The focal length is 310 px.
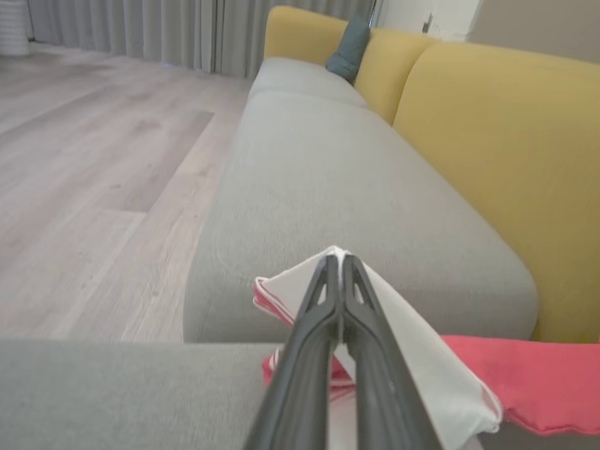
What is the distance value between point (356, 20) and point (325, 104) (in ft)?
3.941

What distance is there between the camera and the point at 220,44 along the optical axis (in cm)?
307.5

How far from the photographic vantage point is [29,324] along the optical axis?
65.9 cm

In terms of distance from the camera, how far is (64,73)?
223.3cm

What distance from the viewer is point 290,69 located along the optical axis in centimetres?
179.5

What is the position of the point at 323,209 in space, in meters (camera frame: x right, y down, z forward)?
(0.039, -0.024, 0.494)

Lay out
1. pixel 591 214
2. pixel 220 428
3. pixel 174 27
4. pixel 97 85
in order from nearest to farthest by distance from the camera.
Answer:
pixel 220 428
pixel 591 214
pixel 97 85
pixel 174 27

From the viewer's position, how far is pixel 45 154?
1.255 meters

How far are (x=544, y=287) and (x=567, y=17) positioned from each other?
3.013 feet

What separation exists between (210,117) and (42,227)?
124.9 centimetres

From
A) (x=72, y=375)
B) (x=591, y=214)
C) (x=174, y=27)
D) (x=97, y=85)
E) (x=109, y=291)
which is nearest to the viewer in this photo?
(x=72, y=375)

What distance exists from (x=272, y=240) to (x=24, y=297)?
645 mm

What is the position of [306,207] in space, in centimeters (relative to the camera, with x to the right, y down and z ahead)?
(1.2, -2.8, 49.5)

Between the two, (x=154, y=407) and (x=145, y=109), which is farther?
(x=145, y=109)

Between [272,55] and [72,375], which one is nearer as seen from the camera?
[72,375]

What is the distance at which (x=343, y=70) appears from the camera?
1.988 meters

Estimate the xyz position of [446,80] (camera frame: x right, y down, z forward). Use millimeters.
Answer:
(466, -463, 935)

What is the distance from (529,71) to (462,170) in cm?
26.2

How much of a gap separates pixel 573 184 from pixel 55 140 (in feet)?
5.739

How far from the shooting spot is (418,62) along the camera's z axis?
1173 mm

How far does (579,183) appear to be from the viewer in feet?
1.504

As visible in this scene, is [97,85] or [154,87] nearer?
[97,85]

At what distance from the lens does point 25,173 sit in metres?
1.124
